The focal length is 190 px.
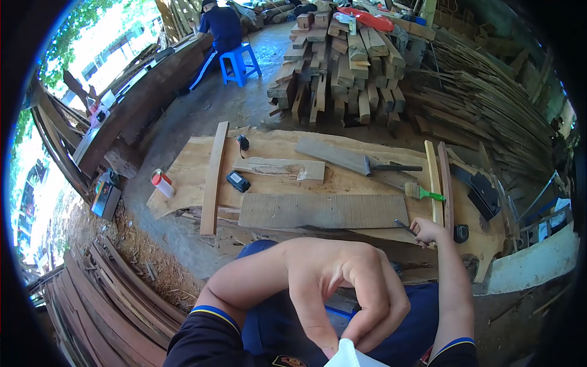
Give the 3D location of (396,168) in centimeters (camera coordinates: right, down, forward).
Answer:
(41.6, -8.9, 70.5)

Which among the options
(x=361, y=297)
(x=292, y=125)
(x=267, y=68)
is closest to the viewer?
(x=361, y=297)

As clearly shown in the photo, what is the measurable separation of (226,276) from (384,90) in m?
1.452

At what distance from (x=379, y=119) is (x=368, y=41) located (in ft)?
2.007

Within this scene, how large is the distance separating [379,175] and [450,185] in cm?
34.6

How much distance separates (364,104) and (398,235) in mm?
926

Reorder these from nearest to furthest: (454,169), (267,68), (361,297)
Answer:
(361,297), (454,169), (267,68)

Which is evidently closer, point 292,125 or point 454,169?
point 454,169

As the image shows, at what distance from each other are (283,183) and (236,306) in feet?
1.661

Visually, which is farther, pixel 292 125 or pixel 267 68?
pixel 267 68

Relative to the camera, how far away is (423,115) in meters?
1.336

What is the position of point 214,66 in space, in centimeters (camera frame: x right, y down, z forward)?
(-90.8, -135.6, 159.9)

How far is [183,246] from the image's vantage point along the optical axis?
1088 millimetres

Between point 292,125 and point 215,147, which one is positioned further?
point 292,125

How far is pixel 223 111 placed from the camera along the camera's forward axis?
161.7cm

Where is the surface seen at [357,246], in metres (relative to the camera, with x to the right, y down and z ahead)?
(0.047, 0.044, 0.135)

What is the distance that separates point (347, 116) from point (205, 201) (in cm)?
118.3

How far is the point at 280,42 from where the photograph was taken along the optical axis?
2.332 m

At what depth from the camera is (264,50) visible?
2.219 meters

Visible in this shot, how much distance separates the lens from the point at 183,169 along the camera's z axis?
78.5 cm

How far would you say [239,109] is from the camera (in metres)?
1.607

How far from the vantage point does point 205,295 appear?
0.267 m

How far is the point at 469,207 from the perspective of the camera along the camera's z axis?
562 mm
